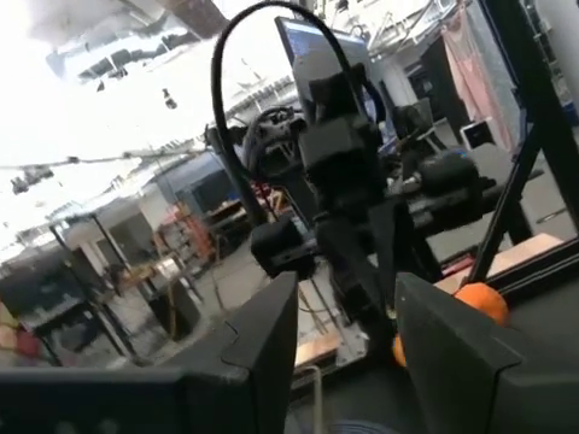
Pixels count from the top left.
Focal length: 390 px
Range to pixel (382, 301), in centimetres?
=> 25.5 centimetres
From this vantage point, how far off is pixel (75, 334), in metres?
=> 3.791 metres
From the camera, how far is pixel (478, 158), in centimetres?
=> 116.8 centimetres
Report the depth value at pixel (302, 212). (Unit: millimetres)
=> 646 millimetres
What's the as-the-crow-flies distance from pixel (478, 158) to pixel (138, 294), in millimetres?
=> 3704 millimetres
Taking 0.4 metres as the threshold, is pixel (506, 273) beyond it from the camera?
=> yes
